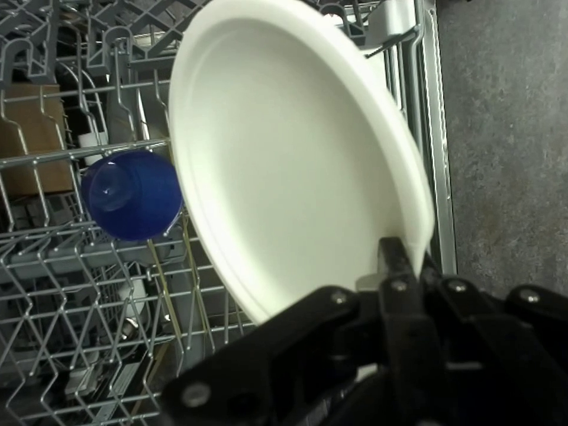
Find the distance between the blue cup and the camera. Round it.
0.37 m

Find the plain white plate and give the pixel.
287,154

